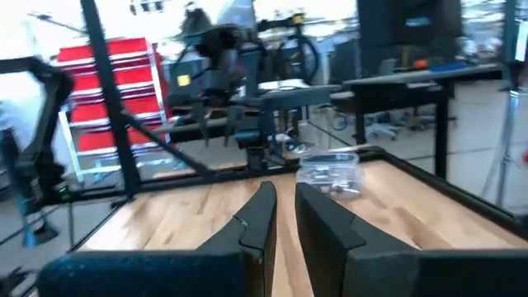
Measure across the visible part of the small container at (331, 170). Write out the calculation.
Real size ≈ 15.9 cm
Edge pixels: (296, 175), (363, 175)
Apparent size = 363 − 296 = 67 px
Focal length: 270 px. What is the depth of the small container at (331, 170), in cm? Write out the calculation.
Depth = focal length × real size / apparent size = 270 × 15.9 / 67 = 64.1 cm
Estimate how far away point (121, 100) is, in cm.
72.2
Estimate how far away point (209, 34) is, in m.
0.49
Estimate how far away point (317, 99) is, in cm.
109.7
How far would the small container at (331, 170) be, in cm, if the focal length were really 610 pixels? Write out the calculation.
Depth = focal length × real size / apparent size = 610 × 15.9 / 67 = 144.8 cm
